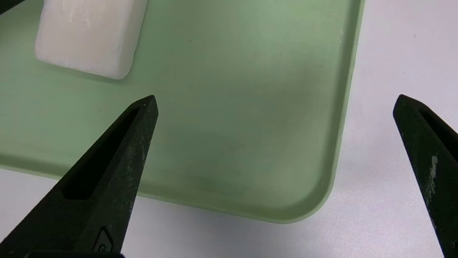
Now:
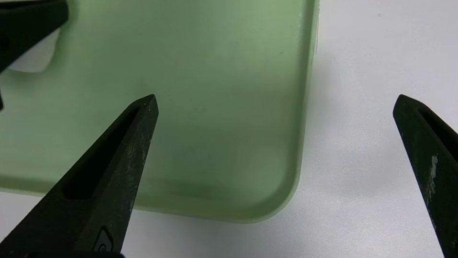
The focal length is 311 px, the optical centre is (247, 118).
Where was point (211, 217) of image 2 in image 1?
[245, 216]
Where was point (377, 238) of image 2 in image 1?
[402, 246]
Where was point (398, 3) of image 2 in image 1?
[435, 26]
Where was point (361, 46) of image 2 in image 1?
[397, 64]
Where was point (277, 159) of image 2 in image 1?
[311, 165]
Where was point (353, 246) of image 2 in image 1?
[378, 253]
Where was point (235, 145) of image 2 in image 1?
[273, 149]
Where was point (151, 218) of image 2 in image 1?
[188, 213]
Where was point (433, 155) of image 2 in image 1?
on the gripper
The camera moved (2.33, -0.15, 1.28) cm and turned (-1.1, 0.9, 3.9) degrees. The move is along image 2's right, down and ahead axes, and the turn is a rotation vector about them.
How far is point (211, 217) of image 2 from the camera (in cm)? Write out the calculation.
In image 1: (245, 216)
Lens distortion: small
Corrected for the turn = (245, 216) rotated by (1.1, -0.9, -3.9) degrees = (247, 210)
Parallax in x = 247 - 211 = 36 px
Pixels from centre = 247 - 247 = 0 px
Depth = (focal length * move right - pixels from centre * move ahead) / parallax = (311 * 2.33 - 0 * 1.28) / 36 = (724.63 - 0) / 36 = 724.63 / 36 = 20.1 cm
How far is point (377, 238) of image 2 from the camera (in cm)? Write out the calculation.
In image 1: (402, 246)
Lens distortion: small
Corrected for the turn = (402, 246) rotated by (1.1, -0.9, -3.9) degrees = (403, 228)
Parallax in x = 403 - 377 = 26 px
Pixels from centre = 403 - 247 = 156 px
Depth = (focal length * move right - pixels from centre * move ahead) / parallax = (311 * 2.33 - 156 * 1.28) / 26 = (724.63 - 199.68) / 26 = 524.95 / 26 = 20.2 cm
